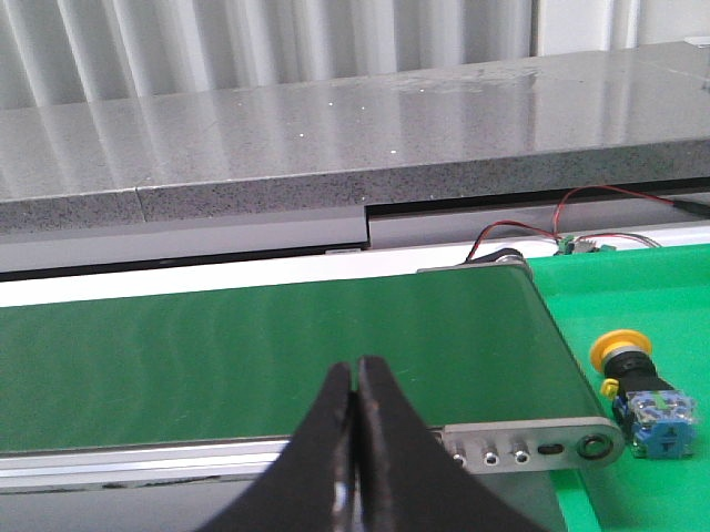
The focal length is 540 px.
Operator: need to line the fingers up with the button seen at 643,391, which way, left or right?
Robot: Right.
Operator: How far does the hand need to go straight ahead to be even with the button seen at 643,391? Round it.
Robot: Approximately 7 inches.
Operator: Tell me whether the green conveyor belt seen at 277,348 or the bright green tray seen at 655,288 is closer to the end effector's fingertips.
Robot: The green conveyor belt.
